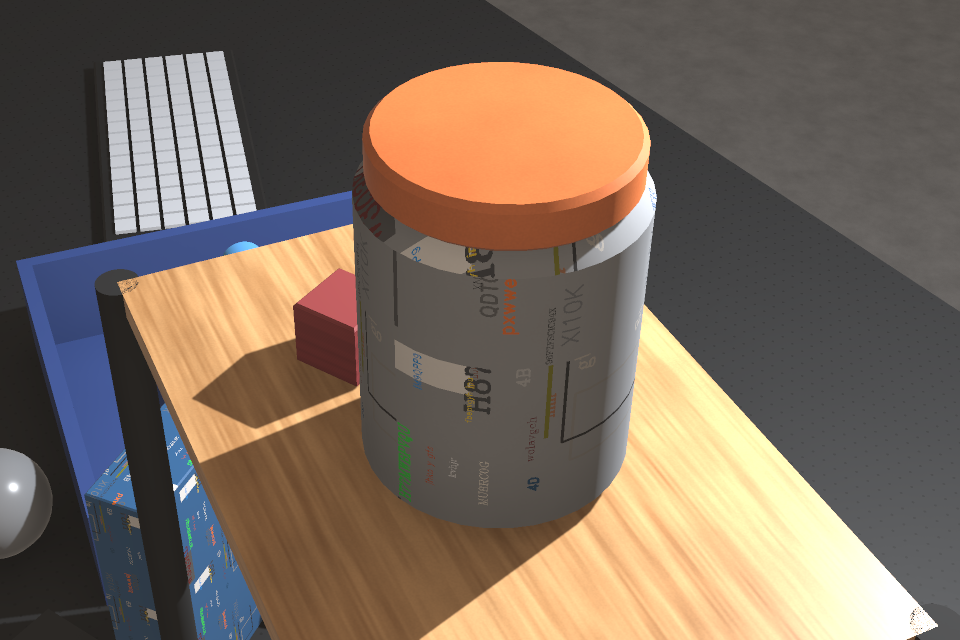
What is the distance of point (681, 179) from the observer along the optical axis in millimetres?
1202

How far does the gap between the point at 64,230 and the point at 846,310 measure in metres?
0.62

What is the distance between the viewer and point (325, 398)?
48.3cm

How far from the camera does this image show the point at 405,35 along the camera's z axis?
1399 mm

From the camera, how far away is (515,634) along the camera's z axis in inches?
15.94

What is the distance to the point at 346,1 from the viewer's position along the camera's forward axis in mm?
1455

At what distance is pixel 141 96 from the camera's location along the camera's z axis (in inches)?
49.56

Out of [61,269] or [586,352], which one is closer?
[586,352]

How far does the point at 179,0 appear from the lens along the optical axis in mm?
1449

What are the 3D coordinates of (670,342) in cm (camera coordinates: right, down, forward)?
(7.0, 0.8, 51.1)

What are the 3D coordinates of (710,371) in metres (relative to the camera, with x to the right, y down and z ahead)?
(0.166, 0.037, 1.004)

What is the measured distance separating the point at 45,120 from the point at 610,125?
970mm

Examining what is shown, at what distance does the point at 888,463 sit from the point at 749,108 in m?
2.05

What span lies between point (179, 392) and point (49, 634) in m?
0.36

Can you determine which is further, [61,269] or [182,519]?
[61,269]

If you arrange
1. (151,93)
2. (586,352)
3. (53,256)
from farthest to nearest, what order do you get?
(151,93) > (53,256) > (586,352)

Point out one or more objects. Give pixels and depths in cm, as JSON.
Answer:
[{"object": "jar", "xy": [500, 289], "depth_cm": 37.1}]

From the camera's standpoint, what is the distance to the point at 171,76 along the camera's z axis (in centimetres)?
128.9
